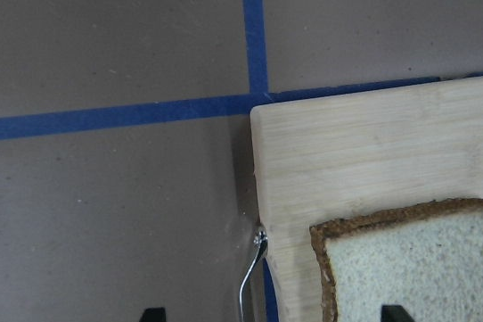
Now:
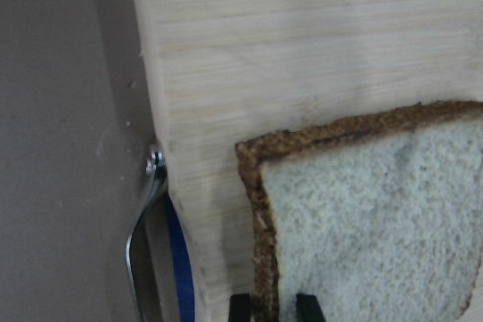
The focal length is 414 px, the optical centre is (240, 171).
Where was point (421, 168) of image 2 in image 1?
[436, 244]
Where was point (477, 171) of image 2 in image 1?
[481, 248]
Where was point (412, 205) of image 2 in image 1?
[433, 271]
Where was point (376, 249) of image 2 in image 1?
[409, 302]
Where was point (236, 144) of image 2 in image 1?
[310, 227]
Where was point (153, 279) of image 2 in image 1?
[253, 316]
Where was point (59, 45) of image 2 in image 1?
[210, 171]
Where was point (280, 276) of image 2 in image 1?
[338, 314]
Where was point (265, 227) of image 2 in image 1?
[328, 280]
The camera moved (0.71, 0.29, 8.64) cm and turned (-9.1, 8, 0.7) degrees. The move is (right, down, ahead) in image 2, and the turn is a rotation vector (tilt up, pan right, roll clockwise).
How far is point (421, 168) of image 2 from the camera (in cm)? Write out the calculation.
Match in image 1: (436, 244)
Lens distortion: small
Corrected for the turn = (436, 244) rotated by (9.1, -8, -0.7) degrees = (367, 173)
Parallax in x = 367 - 421 = -54 px
Pixels from centre = 367 - 240 = 127 px
Depth = (focal length * move right - pixels from centre * move ahead) / parallax = (414 * 0.71 - 127 * 8.64) / (-54) = (293.94 - 1097.28) / (-54) = -803.34 / (-54) = 14.9 cm
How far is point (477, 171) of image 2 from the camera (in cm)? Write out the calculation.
Match in image 1: (481, 248)
Lens distortion: small
Corrected for the turn = (481, 248) rotated by (9.1, -8, -0.7) degrees = (406, 176)
Parallax in x = 406 - 477 = -71 px
Pixels from centre = 406 - 240 = 166 px
Depth = (focal length * move right - pixels from centre * move ahead) / parallax = (414 * 0.71 - 166 * 8.64) / (-71) = (293.94 - 1434.24) / (-71) = -1140.3 / (-71) = 16.1 cm
